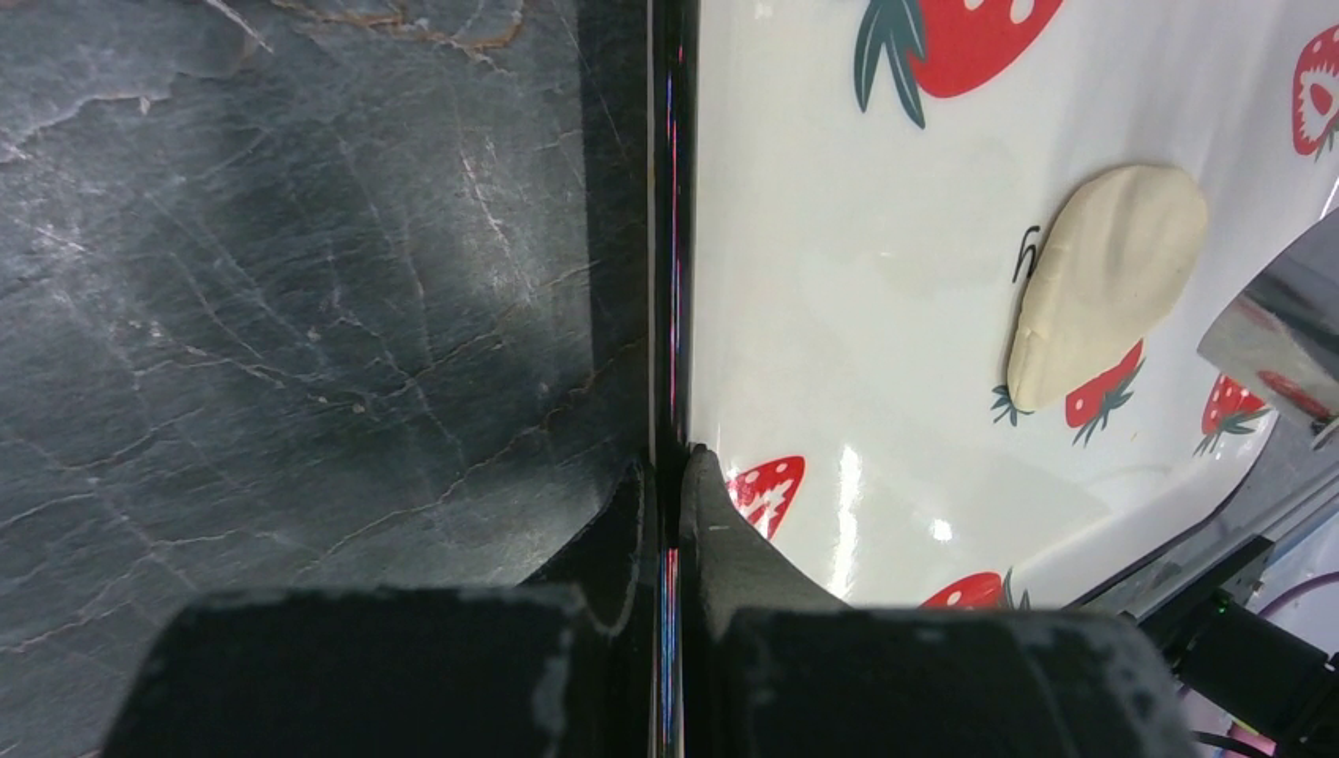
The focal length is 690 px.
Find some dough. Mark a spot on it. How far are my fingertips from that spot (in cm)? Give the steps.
Where the fingertips would meet: pixel (671, 466), depth ≈ 14.9 cm
Dough: pixel (1131, 225), depth ≈ 21.1 cm
Ahead = object depth - fingertip depth = 21.1 - 14.9 = 6.2 cm
Right of the fingertips ≈ 14.2 cm
Down from the fingertips ≈ -6.7 cm
Straight-line distance = sqrt(ahead^2 + right^2 + down^2) = sqrt(6.2^2 + 14.2^2 + (-6.7)^2) = 16.9 cm
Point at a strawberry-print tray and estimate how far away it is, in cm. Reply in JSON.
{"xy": [913, 119], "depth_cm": 15.1}
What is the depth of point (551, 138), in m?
0.114
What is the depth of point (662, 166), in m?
0.126
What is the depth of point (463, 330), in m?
0.119
